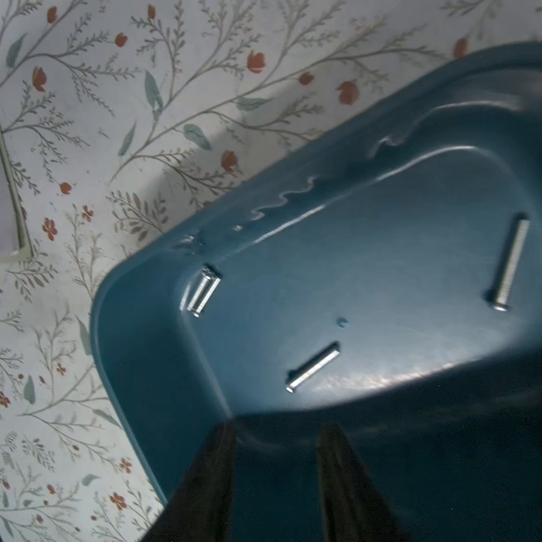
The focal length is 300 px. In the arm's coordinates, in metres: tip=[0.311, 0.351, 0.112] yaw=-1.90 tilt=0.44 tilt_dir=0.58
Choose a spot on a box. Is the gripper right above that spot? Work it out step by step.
Box: pixel (140, 356)
Going straight down, the gripper lands at: (338, 320)
Offset right in the picture ≈ -0.110 m
Offset up in the picture ≈ -0.019 m
Picture right, in the arm's axes = (cos(yaw), sin(yaw)) = (cos(-1.90), sin(-1.90)) = (-0.323, -0.946)
Picture up, in the arm's axes = (-sin(yaw), cos(yaw)) = (0.946, -0.323)
Move = offset right × picture right + offset up × picture up = -0.110 × (-0.323, -0.946) + (-0.019) × (0.946, -0.323) = (0.018, 0.110) m
Goal = tip + move = (0.311, 0.351) + (0.018, 0.110) = (0.329, 0.461) m
Distance to move = √(0.018² + 0.110²) = 0.111 m
Lined up (within 0.02 m)? 0.111 ≥ 0.02, so no
